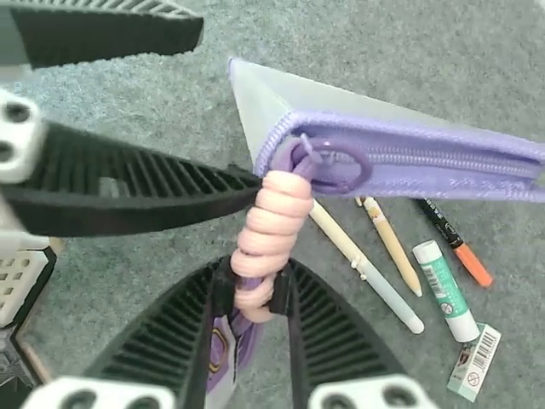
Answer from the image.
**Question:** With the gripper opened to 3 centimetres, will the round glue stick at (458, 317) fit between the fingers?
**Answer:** yes

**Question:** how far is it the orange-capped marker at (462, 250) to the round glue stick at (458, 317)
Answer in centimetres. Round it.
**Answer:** 5 centimetres

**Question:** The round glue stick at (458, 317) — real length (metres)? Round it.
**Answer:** 0.08 metres

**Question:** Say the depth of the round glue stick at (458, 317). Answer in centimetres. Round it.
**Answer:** 30 centimetres

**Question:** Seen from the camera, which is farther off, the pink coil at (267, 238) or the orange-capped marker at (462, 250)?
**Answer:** the orange-capped marker

